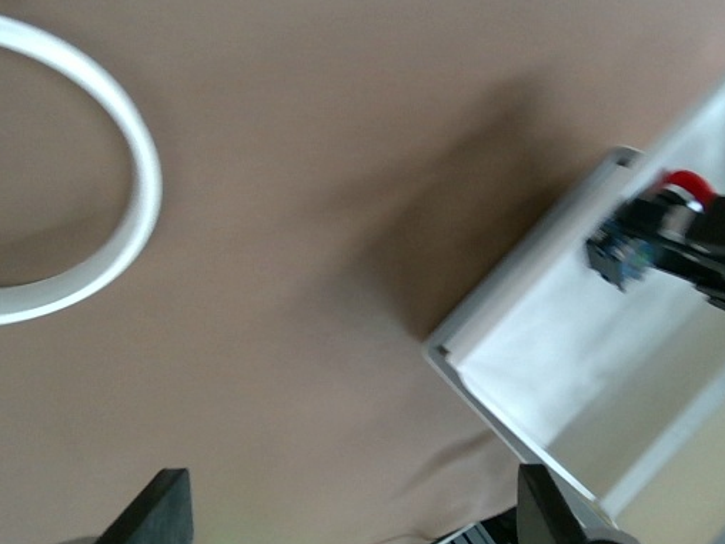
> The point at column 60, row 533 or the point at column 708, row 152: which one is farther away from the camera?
point at column 60, row 533
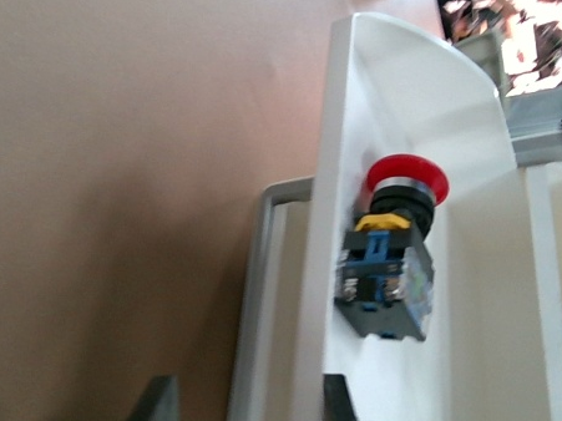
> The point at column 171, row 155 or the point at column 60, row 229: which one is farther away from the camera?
point at column 171, row 155
